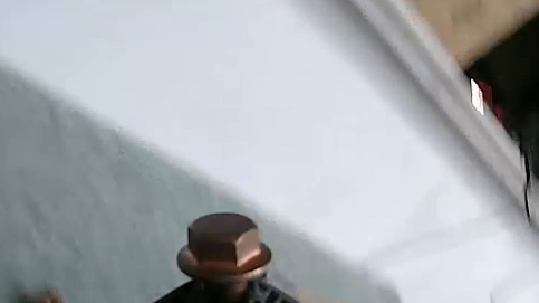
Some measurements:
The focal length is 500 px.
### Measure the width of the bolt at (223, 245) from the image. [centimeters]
Probably around 2.1 cm.

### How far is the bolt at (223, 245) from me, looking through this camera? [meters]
It's roughly 0.118 m from the lens.

